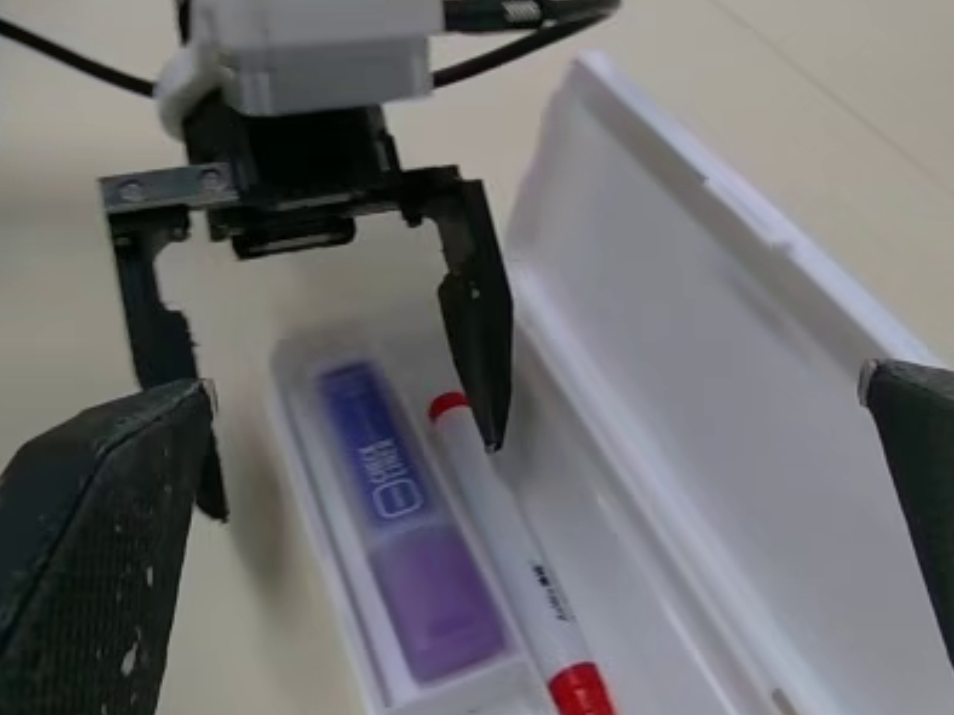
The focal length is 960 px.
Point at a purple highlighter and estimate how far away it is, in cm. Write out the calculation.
Pixel: (432, 590)
Endpoints: (364, 532), (441, 503)
Size in pixels = √((441 - 364)² + (532 - 503)²) = 82 px
Actual size ≈ 2.3 cm
Distance from the camera = focal length · actual size / size in pixels = 960 · 2.3 / 82 = 26.9 cm
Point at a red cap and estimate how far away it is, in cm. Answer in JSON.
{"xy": [577, 689], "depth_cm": 23.4}
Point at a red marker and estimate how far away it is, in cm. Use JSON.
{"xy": [546, 616], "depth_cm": 25.5}
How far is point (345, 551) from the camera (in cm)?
27.7
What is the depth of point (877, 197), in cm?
40.0
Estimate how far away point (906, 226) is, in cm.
38.6
